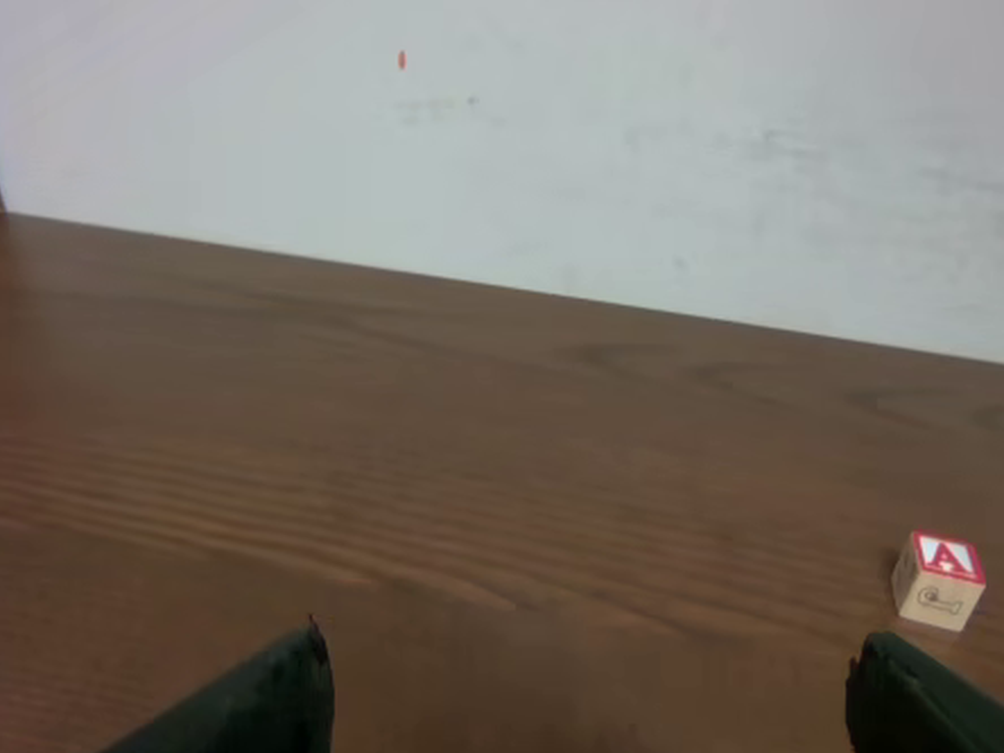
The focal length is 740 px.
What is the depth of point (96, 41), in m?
0.553
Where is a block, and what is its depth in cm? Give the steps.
Location: (944, 580)
Edge pixels: (927, 625), (949, 540)
Span in the image = √((949 - 927)² + (625 - 540)²) = 88 px
Real span ≈ 4.1 cm
Depth = focal length · real span / span in the image = 740 · 4.1 / 88 = 34.5 cm
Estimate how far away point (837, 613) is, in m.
0.338
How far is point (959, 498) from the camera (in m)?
0.430
